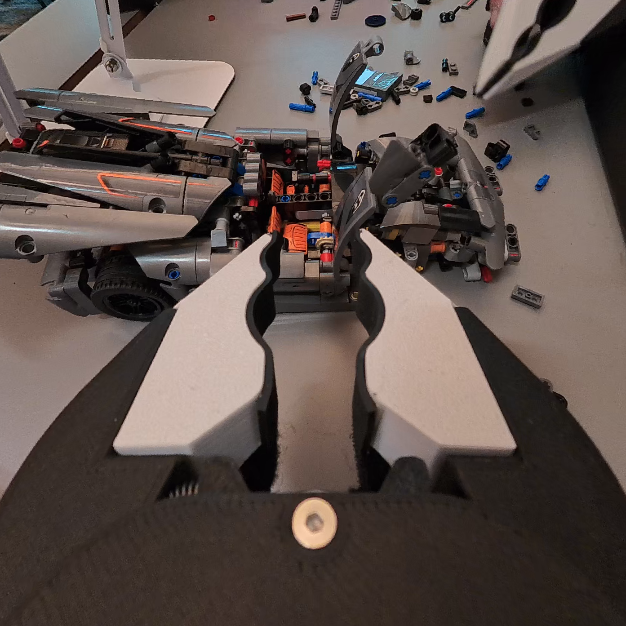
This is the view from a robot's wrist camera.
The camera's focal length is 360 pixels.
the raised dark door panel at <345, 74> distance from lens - 194 mm.
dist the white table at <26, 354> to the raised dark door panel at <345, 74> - 255 mm.
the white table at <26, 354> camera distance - 227 mm.
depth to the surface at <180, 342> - 85 mm.
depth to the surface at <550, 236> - 231 mm.
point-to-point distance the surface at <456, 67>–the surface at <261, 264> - 339 mm.
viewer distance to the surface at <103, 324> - 231 mm.
